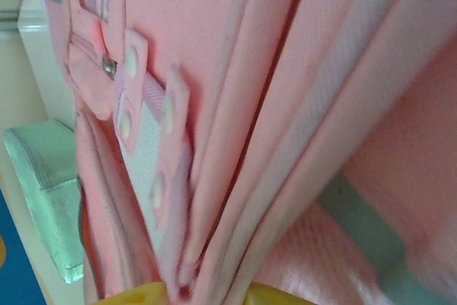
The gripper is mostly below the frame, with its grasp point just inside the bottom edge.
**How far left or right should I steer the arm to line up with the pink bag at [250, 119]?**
Right by 0.9 cm.

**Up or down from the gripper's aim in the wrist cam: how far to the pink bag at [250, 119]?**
Up by 5.5 cm.

